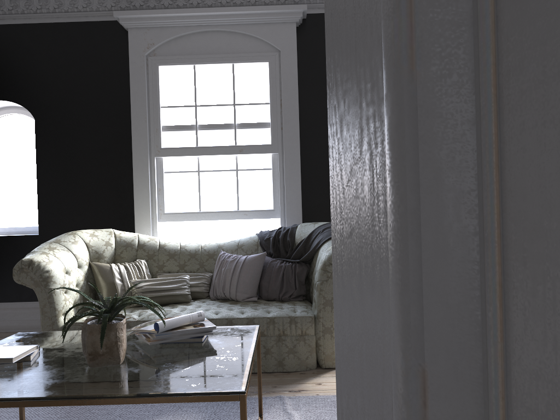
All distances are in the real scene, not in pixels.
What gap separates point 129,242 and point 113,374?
285cm

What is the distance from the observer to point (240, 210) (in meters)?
5.40

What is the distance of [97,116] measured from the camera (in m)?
5.46

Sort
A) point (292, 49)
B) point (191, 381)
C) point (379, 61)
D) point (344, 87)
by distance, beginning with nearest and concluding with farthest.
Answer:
point (379, 61)
point (344, 87)
point (191, 381)
point (292, 49)

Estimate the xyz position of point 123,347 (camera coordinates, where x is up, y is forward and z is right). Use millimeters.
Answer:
(-582, 2207, -711)

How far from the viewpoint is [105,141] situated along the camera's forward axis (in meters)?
5.46

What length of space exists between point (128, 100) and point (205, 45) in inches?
42.0

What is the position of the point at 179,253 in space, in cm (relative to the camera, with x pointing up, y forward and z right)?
(-34, 481, -100)

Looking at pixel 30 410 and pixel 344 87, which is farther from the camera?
pixel 30 410

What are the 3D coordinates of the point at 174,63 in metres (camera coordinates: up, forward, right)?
(1.72, 5.34, -1.16)

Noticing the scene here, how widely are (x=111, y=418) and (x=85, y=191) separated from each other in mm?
3153

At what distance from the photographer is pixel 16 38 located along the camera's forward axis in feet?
17.9

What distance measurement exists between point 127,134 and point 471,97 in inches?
222

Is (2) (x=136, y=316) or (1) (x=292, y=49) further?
(1) (x=292, y=49)

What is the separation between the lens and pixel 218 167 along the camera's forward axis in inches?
214

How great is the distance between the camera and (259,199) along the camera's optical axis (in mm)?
5425

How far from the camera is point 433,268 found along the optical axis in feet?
0.63

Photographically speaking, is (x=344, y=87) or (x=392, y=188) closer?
(x=392, y=188)

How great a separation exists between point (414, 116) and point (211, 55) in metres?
5.49

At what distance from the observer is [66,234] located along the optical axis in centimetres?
444

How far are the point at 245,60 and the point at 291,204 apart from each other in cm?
166

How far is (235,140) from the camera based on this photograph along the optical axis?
17.6 ft

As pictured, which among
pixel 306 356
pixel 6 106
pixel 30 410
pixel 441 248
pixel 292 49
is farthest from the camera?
pixel 6 106
